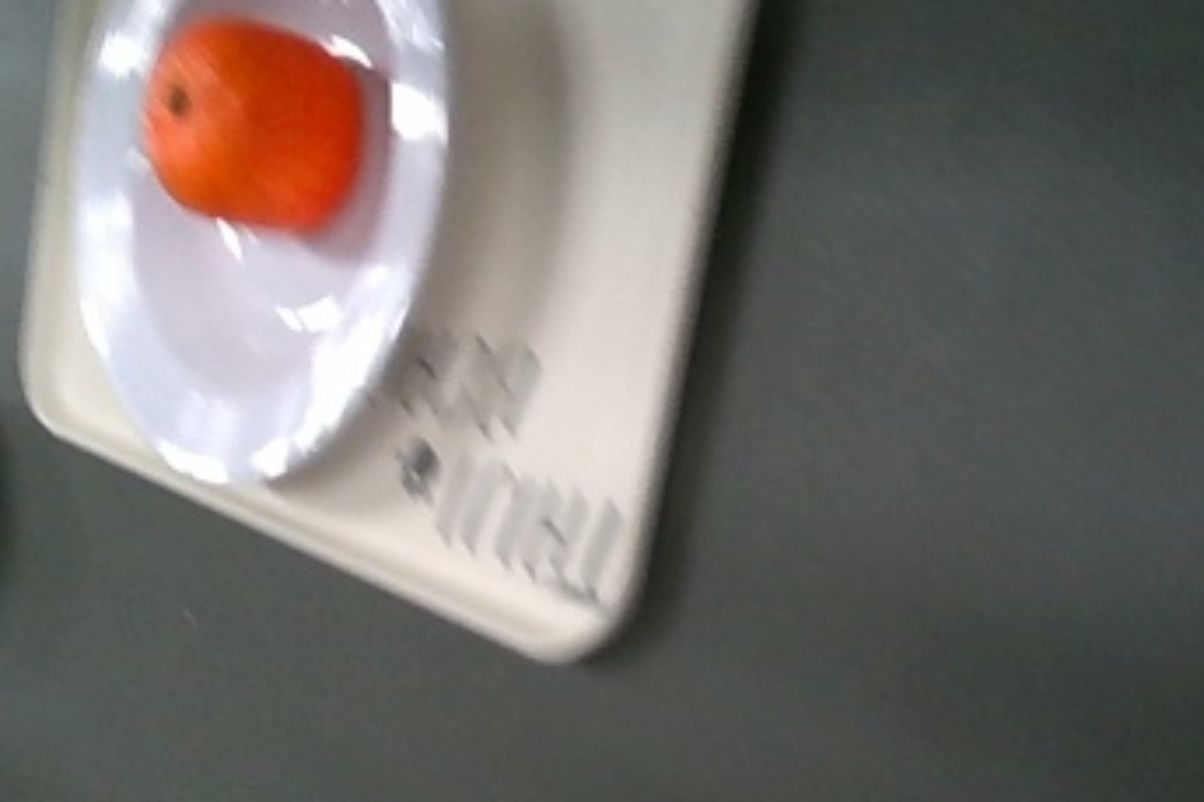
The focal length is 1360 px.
Query: Given the orange located at (253, 120), is the tray located at (495, 481) left or right of it in the image?
A. left
B. right
Result: B
Query: Would a 5cm gap between the fingers be wide enough for the orange located at (253, 120)?
A. No
B. Yes
Result: A
Query: With the white plate located at (239, 337) as the goal, is the required motion of the tray located at (495, 481) to the left or to the right in the image?
A. left
B. right
Result: A
Query: On screen, is the white plate located at (239, 337) positioned down or up compared with the orange located at (253, 120)?
A. up
B. down
Result: B
Query: Up or down in the image: which way must the orange located at (253, 120) move to reach the tray located at (495, 481)?
A. up
B. down
Result: B
